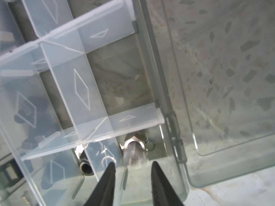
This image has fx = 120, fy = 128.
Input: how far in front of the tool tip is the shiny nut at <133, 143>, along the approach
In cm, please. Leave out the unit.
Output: 4.0
